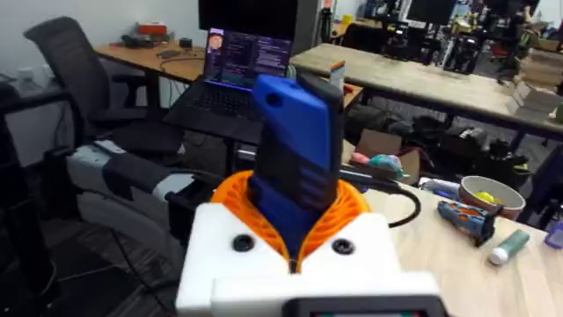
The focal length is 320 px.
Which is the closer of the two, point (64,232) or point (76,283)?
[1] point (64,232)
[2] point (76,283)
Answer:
[2]
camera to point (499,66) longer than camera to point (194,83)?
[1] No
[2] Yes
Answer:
[2]
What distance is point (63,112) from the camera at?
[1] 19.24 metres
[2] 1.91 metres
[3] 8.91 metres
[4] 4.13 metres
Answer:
[2]
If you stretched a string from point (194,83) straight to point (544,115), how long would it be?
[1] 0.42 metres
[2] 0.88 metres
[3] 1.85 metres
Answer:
[3]
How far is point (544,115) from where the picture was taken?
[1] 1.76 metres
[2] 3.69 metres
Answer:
[1]
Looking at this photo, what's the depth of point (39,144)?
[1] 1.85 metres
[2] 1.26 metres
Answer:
[1]
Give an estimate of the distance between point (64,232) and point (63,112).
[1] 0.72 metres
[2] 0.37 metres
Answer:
[1]
